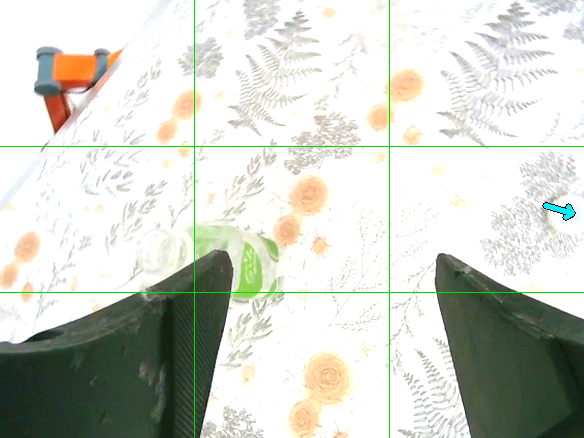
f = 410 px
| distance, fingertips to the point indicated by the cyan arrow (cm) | 27 |
